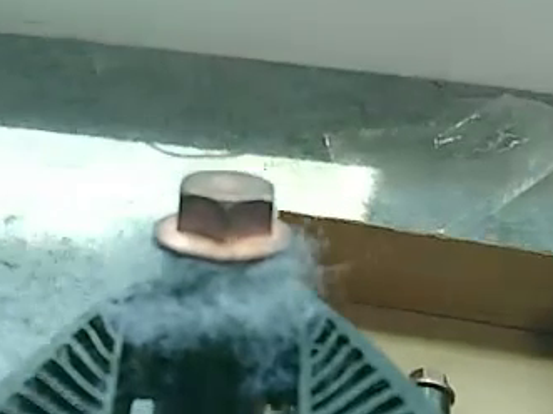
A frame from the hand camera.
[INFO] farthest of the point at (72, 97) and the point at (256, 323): the point at (72, 97)
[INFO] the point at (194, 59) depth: 0.493 m
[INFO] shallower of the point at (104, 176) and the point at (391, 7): the point at (104, 176)
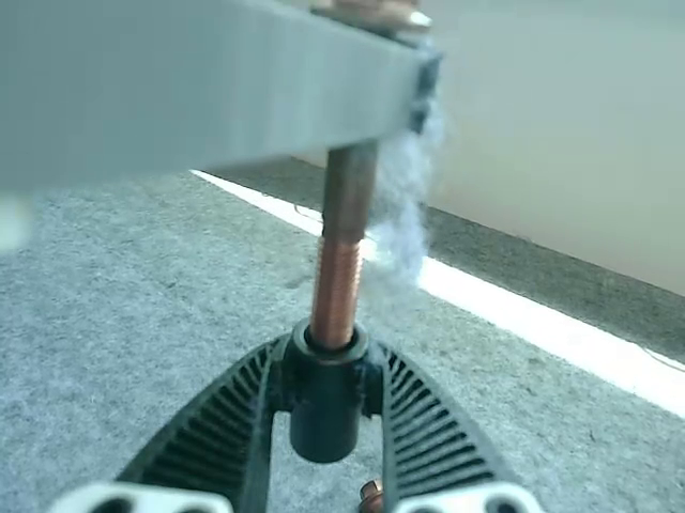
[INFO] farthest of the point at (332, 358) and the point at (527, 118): the point at (527, 118)
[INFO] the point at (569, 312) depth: 0.387 m
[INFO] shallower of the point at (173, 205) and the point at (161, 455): the point at (161, 455)
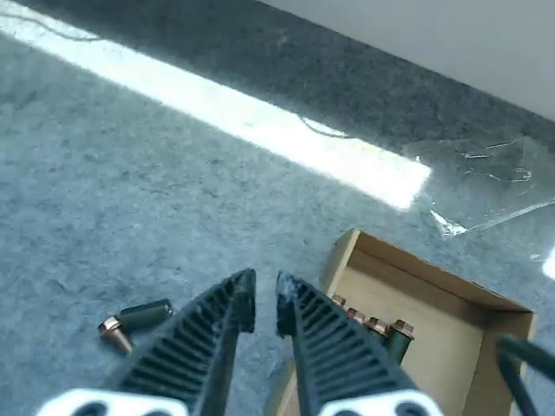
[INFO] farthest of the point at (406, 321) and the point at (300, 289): the point at (406, 321)
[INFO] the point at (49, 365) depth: 0.285 m
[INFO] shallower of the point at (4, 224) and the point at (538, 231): the point at (4, 224)
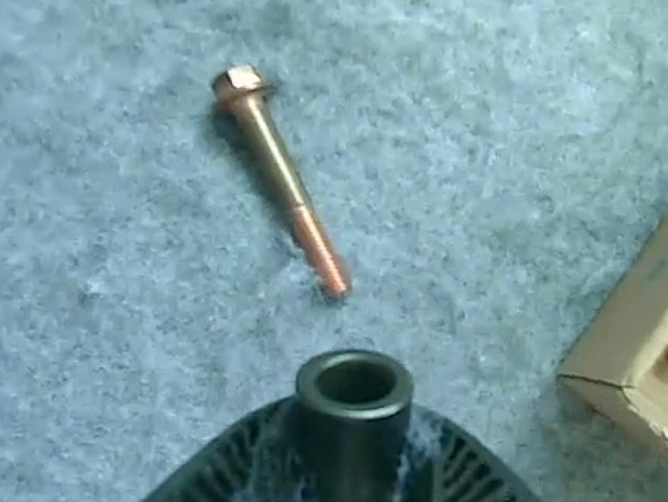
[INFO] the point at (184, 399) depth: 0.213 m
